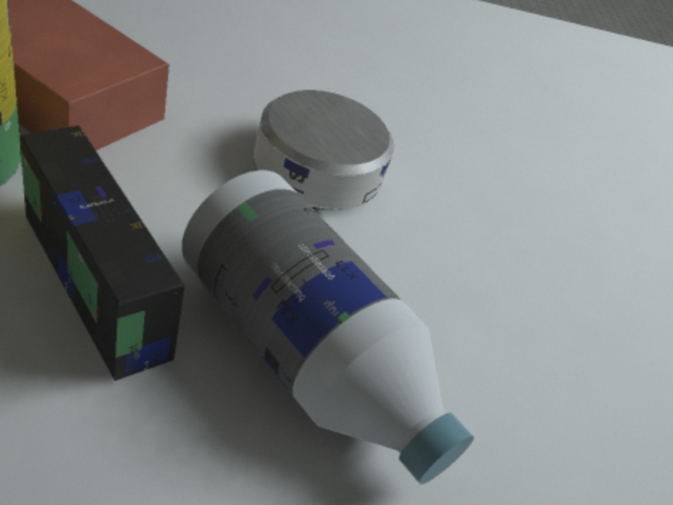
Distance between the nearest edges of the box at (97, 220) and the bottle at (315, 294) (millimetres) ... 22 millimeters
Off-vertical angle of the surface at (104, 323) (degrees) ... 0°
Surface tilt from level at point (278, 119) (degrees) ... 0°
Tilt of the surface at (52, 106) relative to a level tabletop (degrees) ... 90°
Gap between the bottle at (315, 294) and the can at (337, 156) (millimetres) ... 42 millimeters
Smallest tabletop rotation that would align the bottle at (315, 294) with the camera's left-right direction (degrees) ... 51°
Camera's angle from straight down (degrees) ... 48°
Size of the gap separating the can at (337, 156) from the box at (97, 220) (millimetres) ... 110 millimeters
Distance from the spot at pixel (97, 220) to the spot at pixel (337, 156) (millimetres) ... 161 millimeters
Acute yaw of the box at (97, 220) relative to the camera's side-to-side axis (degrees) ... 55°
